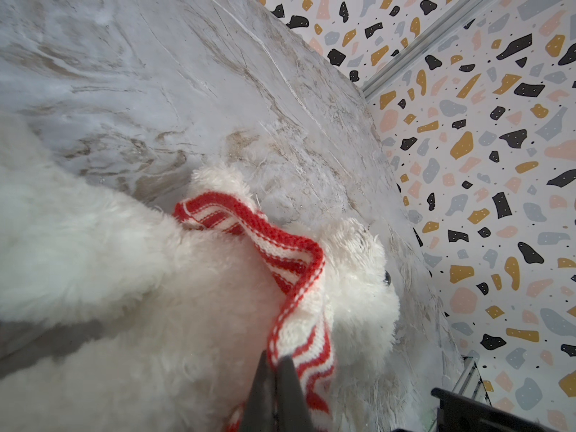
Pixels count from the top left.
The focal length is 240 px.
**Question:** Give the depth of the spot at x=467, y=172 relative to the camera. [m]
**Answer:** 0.628 m

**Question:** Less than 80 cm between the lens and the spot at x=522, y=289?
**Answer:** Yes

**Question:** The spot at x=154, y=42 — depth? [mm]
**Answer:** 251 mm

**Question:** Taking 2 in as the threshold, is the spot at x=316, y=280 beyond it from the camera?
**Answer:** Yes

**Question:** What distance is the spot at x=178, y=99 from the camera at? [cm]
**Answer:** 24.4 cm

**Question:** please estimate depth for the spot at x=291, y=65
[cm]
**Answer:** 46.3 cm

